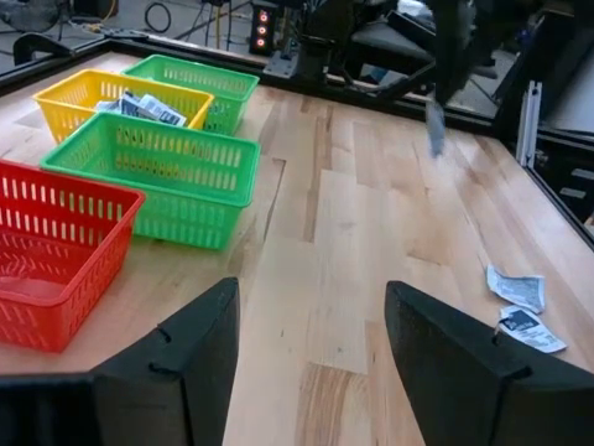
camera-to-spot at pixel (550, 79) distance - 689 mm
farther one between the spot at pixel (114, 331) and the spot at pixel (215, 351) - the spot at pixel (114, 331)
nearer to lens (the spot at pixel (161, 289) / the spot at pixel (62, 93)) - the spot at pixel (161, 289)
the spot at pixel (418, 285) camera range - 362 mm
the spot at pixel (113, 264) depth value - 276 mm
